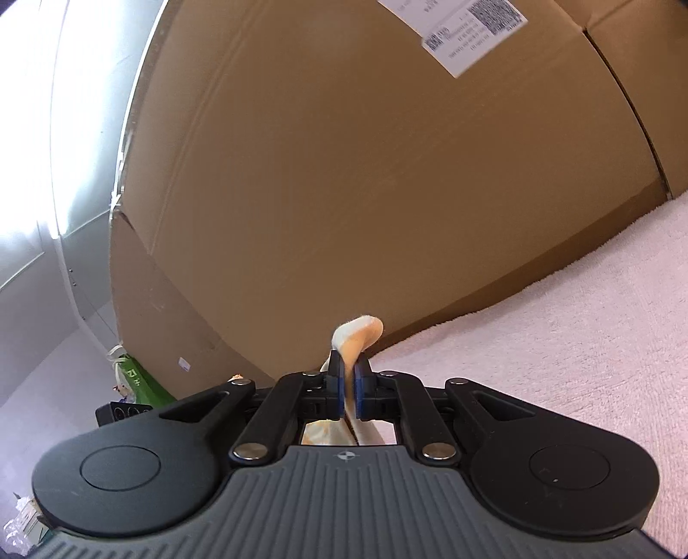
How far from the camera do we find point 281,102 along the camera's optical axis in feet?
0.88

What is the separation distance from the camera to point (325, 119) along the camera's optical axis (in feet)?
0.87

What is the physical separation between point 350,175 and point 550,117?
0.19 m

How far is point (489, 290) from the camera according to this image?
0.31 metres

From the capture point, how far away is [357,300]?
0.39 meters

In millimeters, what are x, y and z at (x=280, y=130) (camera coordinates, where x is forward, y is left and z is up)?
(289, 67, 147)

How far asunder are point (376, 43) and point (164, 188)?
14.31 inches

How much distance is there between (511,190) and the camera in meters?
0.24

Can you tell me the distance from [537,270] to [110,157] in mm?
1765

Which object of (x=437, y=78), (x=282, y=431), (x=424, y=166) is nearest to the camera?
(x=282, y=431)

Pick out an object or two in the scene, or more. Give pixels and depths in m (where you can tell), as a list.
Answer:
- green bag (138,378): 1.183 m
- garment (358,333)

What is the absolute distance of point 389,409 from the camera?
0.09 metres

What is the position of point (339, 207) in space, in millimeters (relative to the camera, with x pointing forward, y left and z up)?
(319, 7, 72)

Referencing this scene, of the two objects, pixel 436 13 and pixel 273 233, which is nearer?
pixel 436 13

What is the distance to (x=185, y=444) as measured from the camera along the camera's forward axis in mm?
54

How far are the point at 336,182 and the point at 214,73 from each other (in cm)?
18.9

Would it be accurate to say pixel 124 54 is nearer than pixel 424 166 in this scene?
No

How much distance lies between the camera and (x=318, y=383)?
0.10 metres
